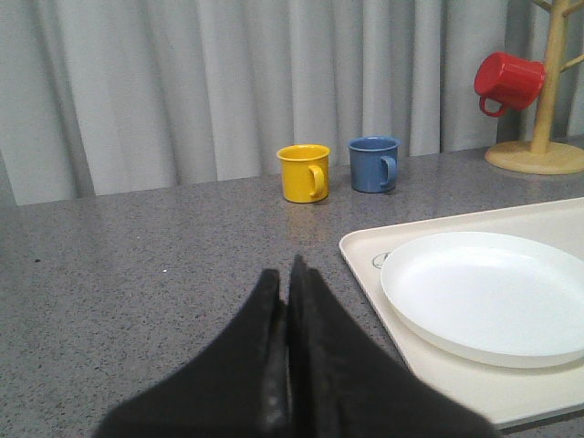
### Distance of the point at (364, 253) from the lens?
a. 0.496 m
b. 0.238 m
a.

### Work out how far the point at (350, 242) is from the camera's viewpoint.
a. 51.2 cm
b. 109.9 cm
a.

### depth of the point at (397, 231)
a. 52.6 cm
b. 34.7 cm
a.

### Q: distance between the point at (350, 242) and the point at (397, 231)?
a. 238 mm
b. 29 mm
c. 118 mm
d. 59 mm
d.

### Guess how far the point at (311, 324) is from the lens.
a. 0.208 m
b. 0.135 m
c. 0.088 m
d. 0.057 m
c.

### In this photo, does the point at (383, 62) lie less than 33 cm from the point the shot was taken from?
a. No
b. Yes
a.

